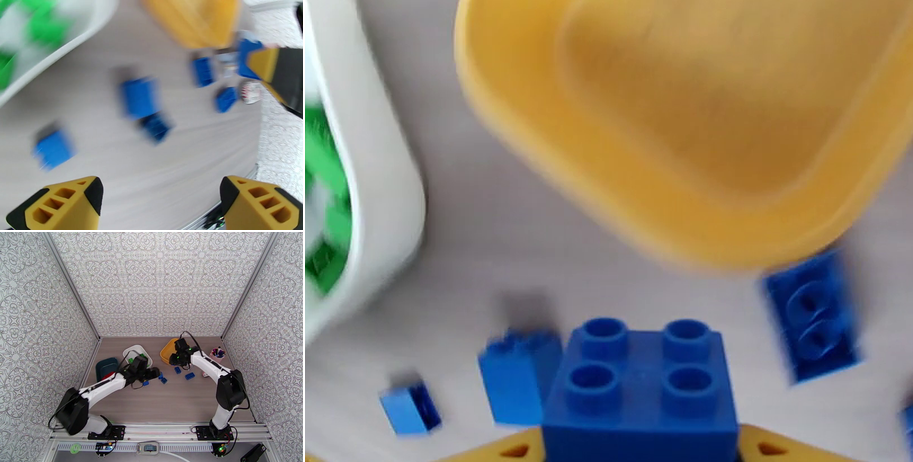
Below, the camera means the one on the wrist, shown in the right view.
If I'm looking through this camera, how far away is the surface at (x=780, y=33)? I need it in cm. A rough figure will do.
Approximately 17 centimetres

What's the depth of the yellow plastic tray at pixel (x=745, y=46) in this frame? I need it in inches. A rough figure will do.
Approximately 7 inches

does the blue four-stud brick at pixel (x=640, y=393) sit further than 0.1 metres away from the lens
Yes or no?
No

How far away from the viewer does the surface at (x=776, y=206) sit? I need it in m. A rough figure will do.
Approximately 0.18 metres

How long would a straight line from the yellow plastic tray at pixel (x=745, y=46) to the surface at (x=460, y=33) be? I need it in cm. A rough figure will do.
Approximately 11 centimetres

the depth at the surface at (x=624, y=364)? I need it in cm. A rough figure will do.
Approximately 8 centimetres

